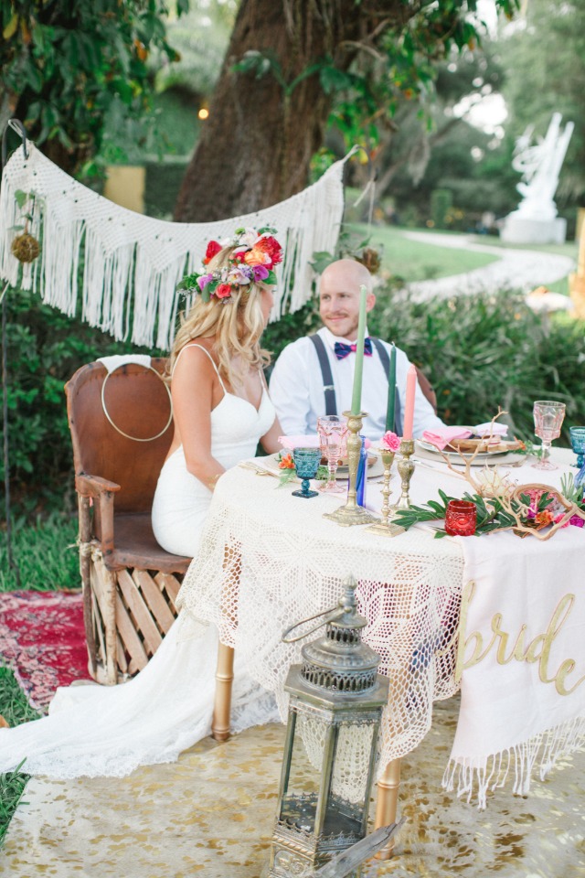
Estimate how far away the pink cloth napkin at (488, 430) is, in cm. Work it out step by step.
Edge pixels: (473, 430), (508, 429)
Physical size ≈ 12.1 cm
Size in pixels = √((508 - 473)² + (430 - 429)²) = 35 px
Focal length ≈ 900 px
Distance = focal length × physical size / size in pixels = 900 × 12.1 / 35 = 311.1 cm
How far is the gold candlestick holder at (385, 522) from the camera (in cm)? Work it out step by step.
Edge pixels: (394, 452), (380, 535)
Physical size ≈ 21.7 cm
Size in pixels = √((394 - 380)² + (535 - 452)²) = 84 px
Distance = focal length × physical size / size in pixels = 900 × 21.7 / 84 = 232.5 cm
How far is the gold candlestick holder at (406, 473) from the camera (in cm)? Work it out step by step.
Edge pixels: (406, 440), (405, 509)
Physical size ≈ 18.4 cm
Size in pixels = √((406 - 405)² + (509 - 440)²) = 69 px
Distance = focal length × physical size / size in pixels = 900 × 18.4 / 69 = 240.0 cm
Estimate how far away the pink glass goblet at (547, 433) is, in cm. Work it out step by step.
Edge pixels: (549, 400), (549, 470)
Physical size ≈ 22.1 cm
Size in pixels = 470 - 400 = 70 px
Distance = focal length × physical size / size in pixels = 900 × 22.1 / 70 = 284.1 cm
